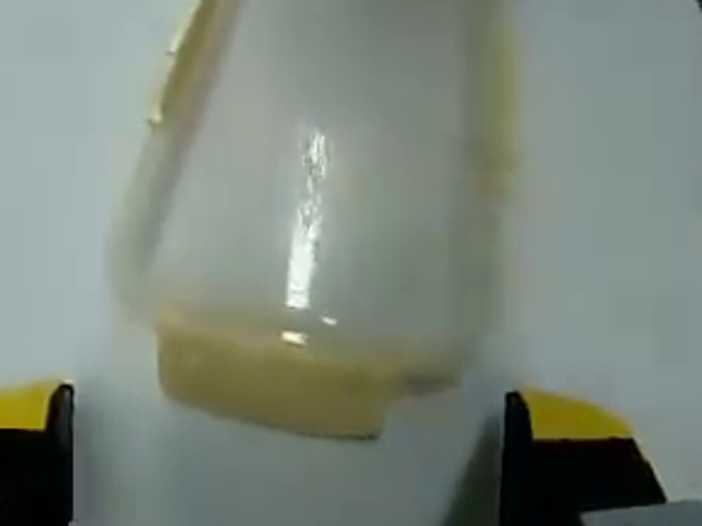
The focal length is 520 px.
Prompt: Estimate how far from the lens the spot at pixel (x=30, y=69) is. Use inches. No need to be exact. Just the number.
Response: 6

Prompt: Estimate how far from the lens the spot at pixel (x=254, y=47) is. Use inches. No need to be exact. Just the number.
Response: 7

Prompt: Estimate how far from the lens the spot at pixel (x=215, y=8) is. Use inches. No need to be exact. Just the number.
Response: 7

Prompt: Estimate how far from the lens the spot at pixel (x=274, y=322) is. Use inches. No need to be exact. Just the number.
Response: 6

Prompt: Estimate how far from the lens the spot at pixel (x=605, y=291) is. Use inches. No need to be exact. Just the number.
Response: 6

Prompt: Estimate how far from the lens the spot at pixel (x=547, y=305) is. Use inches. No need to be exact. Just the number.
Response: 6

